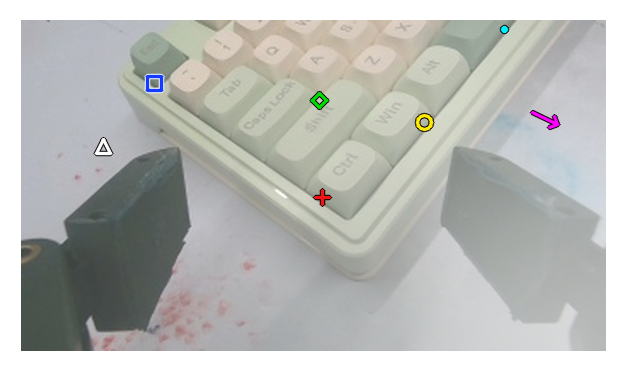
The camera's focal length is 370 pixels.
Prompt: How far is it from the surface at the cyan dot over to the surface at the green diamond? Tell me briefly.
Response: About 0.073 m, straight-line.

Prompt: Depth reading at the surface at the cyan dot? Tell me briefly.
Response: Somewhere near 0.137 m.

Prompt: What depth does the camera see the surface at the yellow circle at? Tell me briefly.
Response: Estimated at 0.124 m.

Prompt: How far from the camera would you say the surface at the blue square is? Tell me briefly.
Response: It's 0.156 m away.

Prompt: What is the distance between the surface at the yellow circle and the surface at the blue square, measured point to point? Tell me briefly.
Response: That's roughly 0.112 m.

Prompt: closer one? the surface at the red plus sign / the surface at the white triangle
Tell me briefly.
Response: The surface at the red plus sign, it seems.

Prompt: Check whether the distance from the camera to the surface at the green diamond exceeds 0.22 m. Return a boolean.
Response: False

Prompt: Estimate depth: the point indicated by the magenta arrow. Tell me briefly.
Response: Somewhere near 0.139 m.

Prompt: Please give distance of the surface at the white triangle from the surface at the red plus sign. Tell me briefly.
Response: That's roughly 0.135 m.

